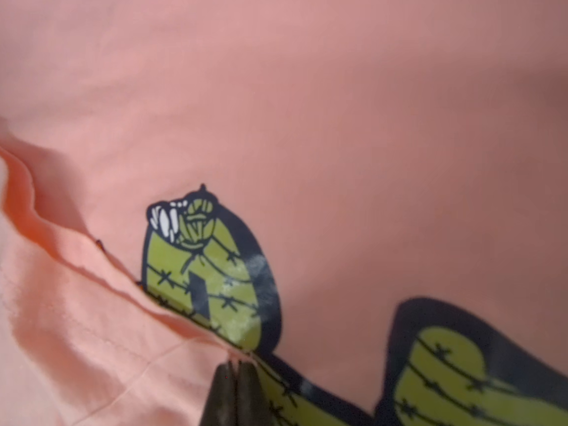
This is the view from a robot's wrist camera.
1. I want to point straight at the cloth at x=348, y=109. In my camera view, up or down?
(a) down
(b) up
b
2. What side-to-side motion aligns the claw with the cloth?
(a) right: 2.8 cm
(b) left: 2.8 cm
a
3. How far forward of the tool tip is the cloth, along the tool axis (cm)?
1.7 cm
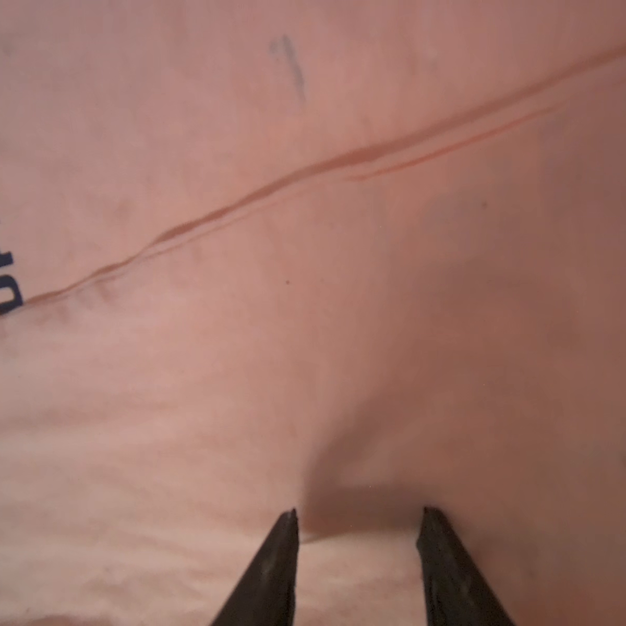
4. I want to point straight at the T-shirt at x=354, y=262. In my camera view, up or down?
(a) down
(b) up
b
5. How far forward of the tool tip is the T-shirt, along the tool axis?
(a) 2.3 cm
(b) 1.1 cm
a
